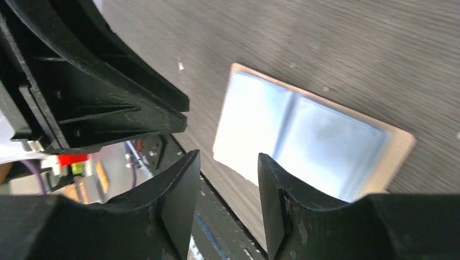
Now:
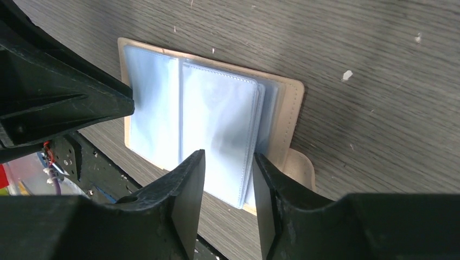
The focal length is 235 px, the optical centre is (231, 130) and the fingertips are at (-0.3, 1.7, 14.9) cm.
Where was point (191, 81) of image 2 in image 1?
[304, 113]
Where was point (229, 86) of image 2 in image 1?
[344, 125]
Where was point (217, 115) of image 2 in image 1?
[324, 145]
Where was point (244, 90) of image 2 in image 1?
[359, 131]
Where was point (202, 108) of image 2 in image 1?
[308, 136]
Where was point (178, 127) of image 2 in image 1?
[274, 147]
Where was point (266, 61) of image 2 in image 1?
[378, 108]
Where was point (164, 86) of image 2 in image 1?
[271, 111]
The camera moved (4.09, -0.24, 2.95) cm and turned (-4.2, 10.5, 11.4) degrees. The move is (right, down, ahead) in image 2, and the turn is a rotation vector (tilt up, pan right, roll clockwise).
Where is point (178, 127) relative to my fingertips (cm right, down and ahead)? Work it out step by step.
Match in image 1: (274, 147)
Lens distortion: small
Without the rotation = (274, 147) rotated by (4.2, -10.5, -11.4) degrees = (231, 125)
Shift in x = 231 - 178 = 53 px
Pixels from centre = 231 - 231 = 0 px
Depth = (focal length · move right - pixels from centre · move ahead) / shift = (235 · 4.09 - 0 · 2.95) / 53 = (961.15 - 0) / 53 = 961.15 / 53 = 18.1 cm
Right of the camera = (x - centre x) · depth / focal length = (178 - 231) · 18.1 / 235 = -4.1 cm
Down from the camera = (y - centre y) · depth / focal length = (127 - 130) · 18.1 / 235 = -0.2 cm
Offset = (right, down, depth) - fingertips = (-4.1, -0.2, 18.1) - (-0.3, 1.7, 14.9) = (-3.8, -1.9, 3.2) cm
Between the fingers? no
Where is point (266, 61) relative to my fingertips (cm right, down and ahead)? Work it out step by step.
Match in image 1: (378, 108)
Lens distortion: small
Without the rotation = (378, 108) rotated by (4.2, -10.5, -11.4) degrees = (317, 71)
Shift in x = 317 - 266 = 51 px
Pixels from centre = 317 - 231 = 86 px
Depth = (focal length · move right - pixels from centre · move ahead) / shift = (235 · 4.09 - 86 · 2.95) / 51 = (961.15 - 253.7) / 51 = 707.45 / 51 = 13.9 cm
Right of the camera = (x - centre x) · depth / focal length = (266 - 231) · 13.9 / 235 = 2.1 cm
Down from the camera = (y - centre y) · depth / focal length = (61 - 130) · 13.9 / 235 = -4.1 cm
Offset = (right, down, depth) - fingertips = (2.1, -4.1, 13.9) - (-0.3, 1.7, 14.9) = (2.4, -5.8, -1.0) cm
Between the fingers? no
